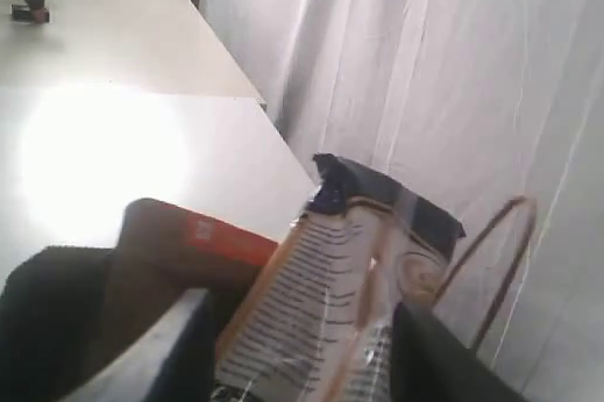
If the packet at (333, 314) stays put and the brown-orange pouch at (169, 244) is nudged sideways toward it, is the brown-orange pouch at (169, 244) nudged left or right?
=> Right.
Where should a robot be, left or right of the brown-orange pouch at (169, 244), to push it away from the side edge of the picture it's nearest?
=> Left.
